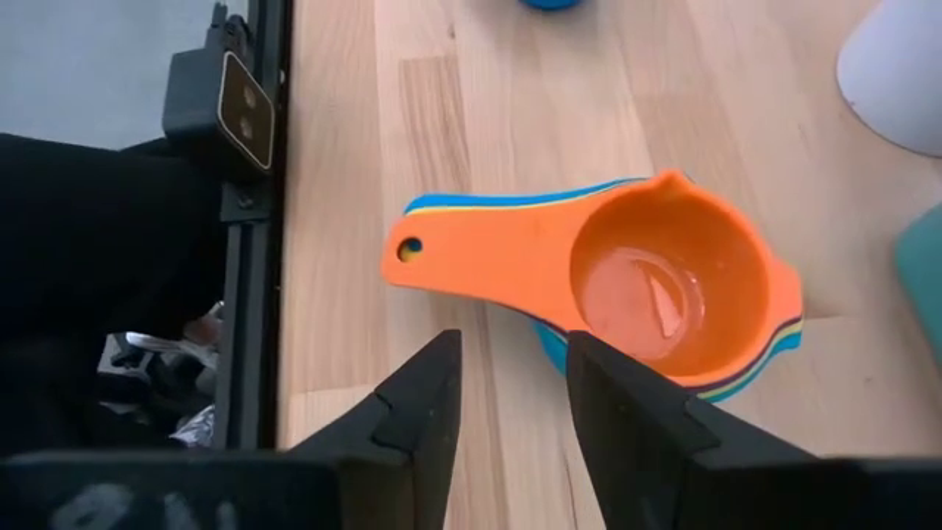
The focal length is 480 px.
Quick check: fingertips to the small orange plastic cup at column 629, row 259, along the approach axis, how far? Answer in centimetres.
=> Estimated 8.8 cm.
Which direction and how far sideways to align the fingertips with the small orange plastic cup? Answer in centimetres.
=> Maybe 5.6 cm to the right.
